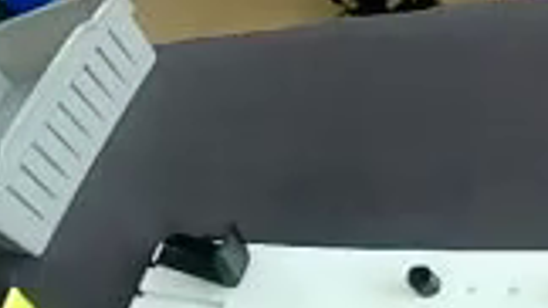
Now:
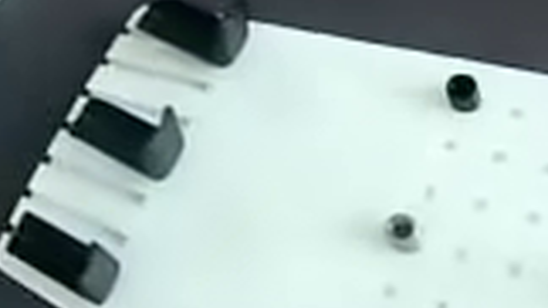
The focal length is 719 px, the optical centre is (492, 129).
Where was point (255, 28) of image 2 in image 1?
[254, 250]
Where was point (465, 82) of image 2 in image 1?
[422, 272]
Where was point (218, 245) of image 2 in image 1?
out of view
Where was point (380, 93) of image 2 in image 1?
[358, 290]
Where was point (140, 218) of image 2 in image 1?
out of view
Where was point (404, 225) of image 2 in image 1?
out of view
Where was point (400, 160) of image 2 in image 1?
out of view
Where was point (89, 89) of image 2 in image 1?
out of view
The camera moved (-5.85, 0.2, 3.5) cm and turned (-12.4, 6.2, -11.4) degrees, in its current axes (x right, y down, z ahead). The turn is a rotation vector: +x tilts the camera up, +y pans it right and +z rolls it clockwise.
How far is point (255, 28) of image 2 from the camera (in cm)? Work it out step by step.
Same point in image 1: (254, 250)
Lens distortion: too large to triangulate
Depth by eye: about 32.4 cm
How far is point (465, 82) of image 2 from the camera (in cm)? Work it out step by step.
Same point in image 1: (422, 272)
Lens distortion: small
With the camera's turn undone = (422, 272) rotated by (12.4, -6.2, 11.4) degrees = (333, 92)
Disparity in x = 333 - 465 = -132 px
Pixels from centre = 333 - 492 = -159 px
Depth = (focal length * move right - pixels from centre * move ahead) / disparity = (719 * (-5.85) - (-159) * 3.5) / (-132) = (-4206.15 - (-556.5)) / (-132) = -3649.65 / (-132) = 27.6 cm
